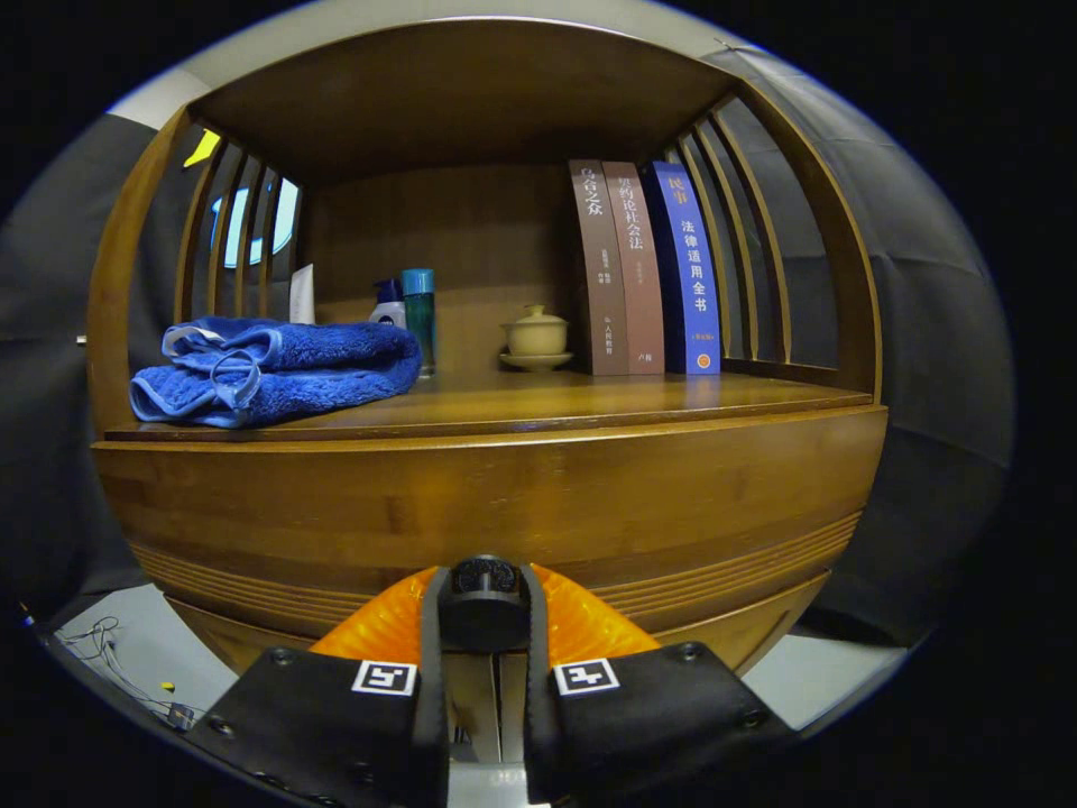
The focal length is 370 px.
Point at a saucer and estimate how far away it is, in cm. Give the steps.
Location: (536, 363)
Edges: (503, 361), (565, 361)
Apparent size = 565 - 503 = 62 px
Actual size ~ 7.0 cm
Distance from the camera = focal length * actual size / apparent size = 370 * 7.0 / 62 = 41.8 cm
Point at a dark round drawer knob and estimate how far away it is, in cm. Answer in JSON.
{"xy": [485, 606], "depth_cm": 10.4}
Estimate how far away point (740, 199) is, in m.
0.24
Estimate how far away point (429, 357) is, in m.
0.42
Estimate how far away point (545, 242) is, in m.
0.45
